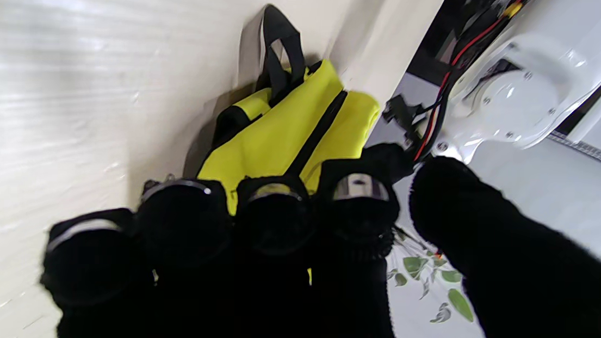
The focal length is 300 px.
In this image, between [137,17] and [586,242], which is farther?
[586,242]

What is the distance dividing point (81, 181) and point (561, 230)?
1.299m

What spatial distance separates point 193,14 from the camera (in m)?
0.159

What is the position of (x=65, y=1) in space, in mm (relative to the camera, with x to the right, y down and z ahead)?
(-89, -64, 108)

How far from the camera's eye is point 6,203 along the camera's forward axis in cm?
12.7

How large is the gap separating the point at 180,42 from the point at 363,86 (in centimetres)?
40.0

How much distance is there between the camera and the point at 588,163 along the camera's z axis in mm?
925

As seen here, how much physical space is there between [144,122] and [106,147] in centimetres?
2.4

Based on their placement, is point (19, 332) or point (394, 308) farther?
point (394, 308)

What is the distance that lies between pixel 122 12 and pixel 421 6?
1.890ft

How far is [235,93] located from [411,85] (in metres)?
1.008

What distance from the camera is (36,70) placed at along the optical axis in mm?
111

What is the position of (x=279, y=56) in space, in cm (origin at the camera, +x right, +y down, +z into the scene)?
(-1.7, -9.1, 23.8)

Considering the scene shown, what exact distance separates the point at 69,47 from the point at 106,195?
0.089 m

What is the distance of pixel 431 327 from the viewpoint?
2.642 ft

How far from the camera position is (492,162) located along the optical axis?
40.60 inches

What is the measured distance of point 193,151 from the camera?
223mm

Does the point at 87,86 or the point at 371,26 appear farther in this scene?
the point at 371,26

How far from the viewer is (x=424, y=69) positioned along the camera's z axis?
1061 millimetres

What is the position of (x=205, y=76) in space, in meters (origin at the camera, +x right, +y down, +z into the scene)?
(-0.062, -0.060, 0.191)

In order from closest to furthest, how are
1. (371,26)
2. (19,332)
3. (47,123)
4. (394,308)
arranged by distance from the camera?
1. (47,123)
2. (19,332)
3. (371,26)
4. (394,308)

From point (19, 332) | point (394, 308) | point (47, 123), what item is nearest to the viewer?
point (47, 123)

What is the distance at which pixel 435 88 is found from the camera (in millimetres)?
1063
